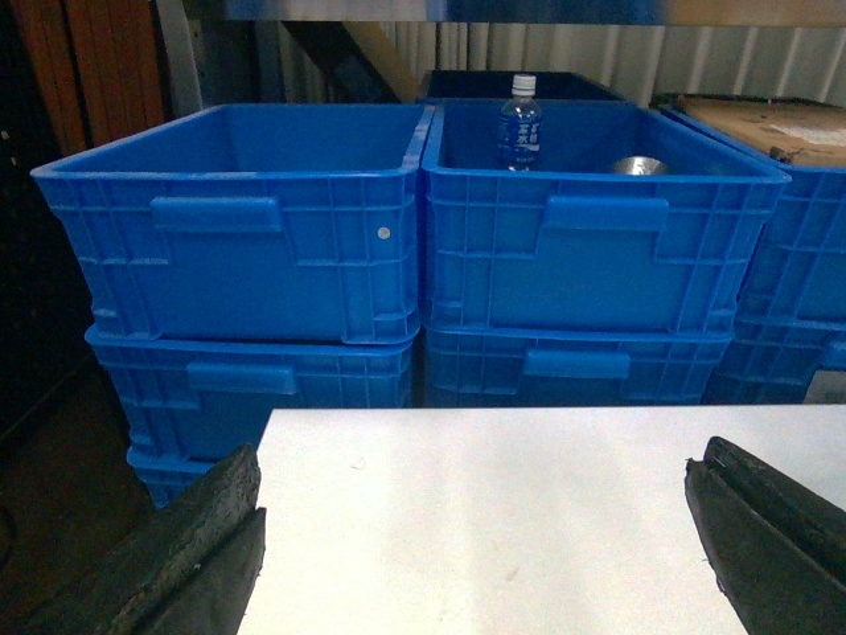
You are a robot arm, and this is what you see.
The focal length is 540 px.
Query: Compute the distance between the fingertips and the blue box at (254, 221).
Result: Approximately 37 cm.
